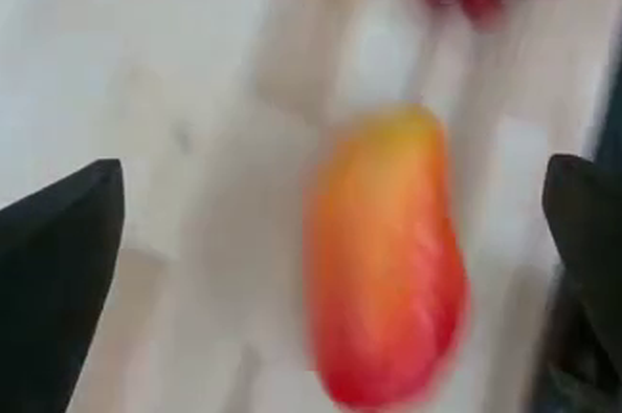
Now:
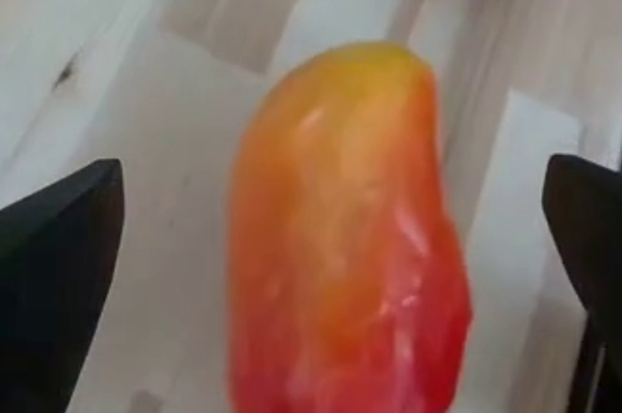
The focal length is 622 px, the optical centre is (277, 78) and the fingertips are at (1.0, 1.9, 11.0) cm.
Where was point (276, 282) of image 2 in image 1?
[340, 283]
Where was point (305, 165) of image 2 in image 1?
[354, 208]
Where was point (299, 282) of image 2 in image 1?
[355, 285]
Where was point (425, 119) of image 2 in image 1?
[436, 166]
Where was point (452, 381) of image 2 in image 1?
[456, 338]
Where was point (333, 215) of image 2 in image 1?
[374, 242]
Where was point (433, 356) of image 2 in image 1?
[443, 324]
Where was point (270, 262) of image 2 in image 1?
[335, 271]
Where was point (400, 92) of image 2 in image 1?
[419, 149]
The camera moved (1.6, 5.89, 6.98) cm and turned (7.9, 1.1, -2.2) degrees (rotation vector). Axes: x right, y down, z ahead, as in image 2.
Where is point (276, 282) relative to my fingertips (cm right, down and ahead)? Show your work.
In image 1: (340, 283)
Lens distortion: small
Corrected for the turn = (340, 283) rotated by (-7.9, -1.1, 2.2) degrees = (321, 385)
Parallax in y = 385 - 282 = 103 px
Pixels from centre = 385 - 78 = 307 px
Depth = (focal length * move down - pixels from centre * move ahead) / parallax = (622 * 5.89 - 307 * 6.98) / 103 = (3663.58 - 2142.86) / 103 = 1520.72 / 103 = 14.8 cm
Right of the camera = (x - centre x) * depth / focal length = (276 - 277) * 14.8 / 622 = 0.0 cm
Down from the camera = (y - centre y) * depth / focal length = (282 - 78) * 14.8 / 622 = 4.9 cm
From the fingertips = (right, down, depth) - fingertips = (0.0, 4.9, 14.8) - (1.0, 1.9, 11.0) = (-1.0, 3.0, 3.8) cm
Is that point where the fingertips would close? no
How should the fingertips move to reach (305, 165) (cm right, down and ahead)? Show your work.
In image 1: (354, 208)
Lens distortion: small
Corrected for the turn = (354, 208) rotated by (-7.9, -1.1, 2.2) degrees = (338, 303)
Parallax in y = 303 - 165 = 138 px
Pixels from centre = 303 - 78 = 225 px
Depth = (focal length * move down - pixels from centre * move ahead) / parallax = (622 * 5.89 - 225 * 6.98) / 138 = (3663.58 - 1570.5) / 138 = 2093.08 / 138 = 15.2 cm
Right of the camera = (x - centre x) * depth / focal length = (305 - 277) * 15.2 / 622 = 0.7 cm
Down from the camera = (y - centre y) * depth / focal length = (165 - 78) * 15.2 / 622 = 2.1 cm
From the fingertips = (right, down, depth) - fingertips = (0.7, 2.1, 15.2) - (1.0, 1.9, 11.0) = (-0.3, 0.2, 4.2) cm
Is that point where the fingertips would close? no
